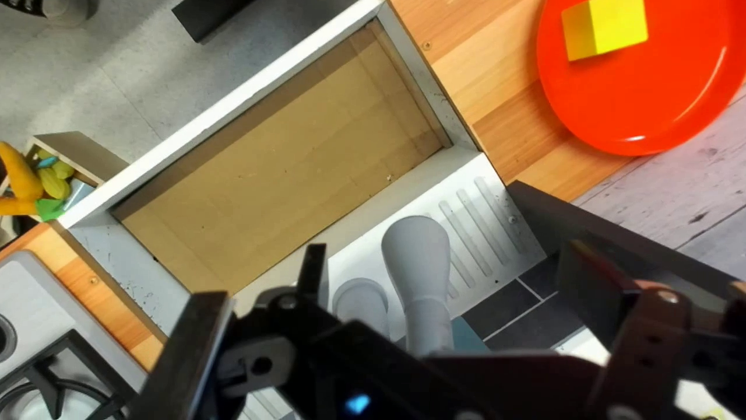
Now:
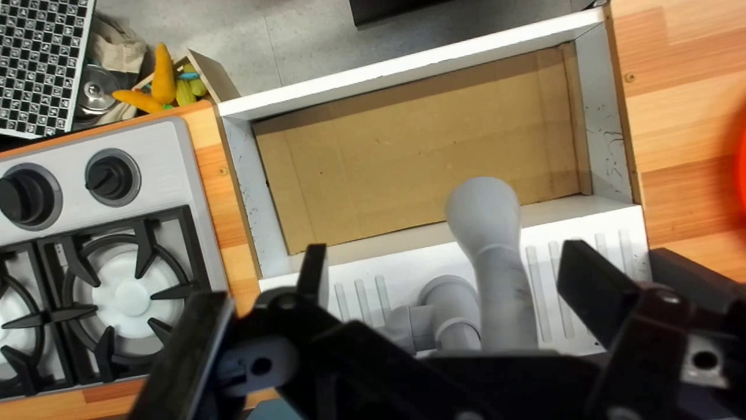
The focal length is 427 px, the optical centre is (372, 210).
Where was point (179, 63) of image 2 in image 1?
[31, 153]
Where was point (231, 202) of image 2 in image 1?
[118, 305]
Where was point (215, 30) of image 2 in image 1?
[55, 100]
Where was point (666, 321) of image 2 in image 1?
on the gripper
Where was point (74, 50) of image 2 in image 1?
out of view
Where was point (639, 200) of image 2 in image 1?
[481, 148]
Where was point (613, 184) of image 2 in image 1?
[459, 136]
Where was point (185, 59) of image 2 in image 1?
[35, 147]
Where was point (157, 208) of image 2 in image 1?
[42, 346]
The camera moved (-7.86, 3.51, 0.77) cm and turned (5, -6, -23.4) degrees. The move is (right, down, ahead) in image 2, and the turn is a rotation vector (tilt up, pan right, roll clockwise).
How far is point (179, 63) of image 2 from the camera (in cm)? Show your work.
In image 1: (31, 153)
Lens distortion: small
With the camera's turn undone = (31, 153) rotated by (-5, 6, 23.4) degrees = (141, 82)
Shift in x = 141 - 179 = -38 px
Pixels from centre = 141 - 372 = -231 px
Depth = (focal length * move right - pixels from centre * move ahead) / shift = (427 * (-7.86) - (-231) * 0.77) / (-38) = (-3356.22 - (-177.87)) / (-38) = -3178.35 / (-38) = 83.6 cm
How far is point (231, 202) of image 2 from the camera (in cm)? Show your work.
In image 1: (118, 305)
Lens distortion: small
With the camera's turn undone = (118, 305) rotated by (-5, 6, 23.4) degrees = (149, 241)
Shift in x = 149 - 231 = -82 px
Pixels from centre = 149 - 372 = -223 px
Depth = (focal length * move right - pixels from centre * move ahead) / shift = (427 * (-7.86) - (-223) * 0.77) / (-82) = (-3356.22 - (-171.71)) / (-82) = -3184.51 / (-82) = 38.8 cm
